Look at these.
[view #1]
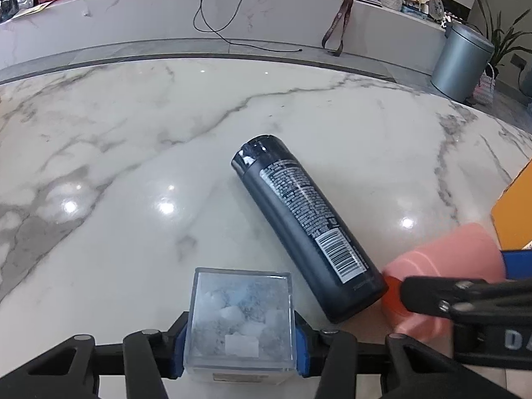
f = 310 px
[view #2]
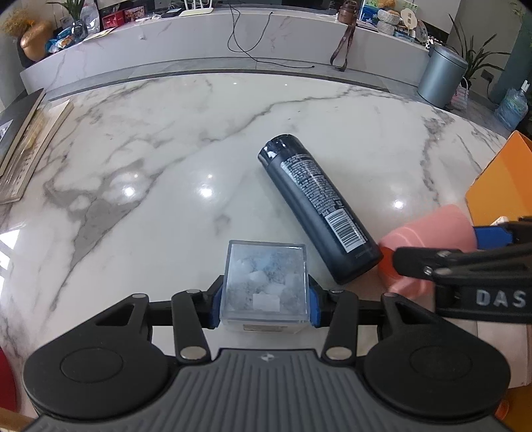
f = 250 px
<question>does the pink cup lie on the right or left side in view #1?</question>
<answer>right</answer>
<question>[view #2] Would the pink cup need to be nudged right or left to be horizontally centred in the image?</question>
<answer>left</answer>
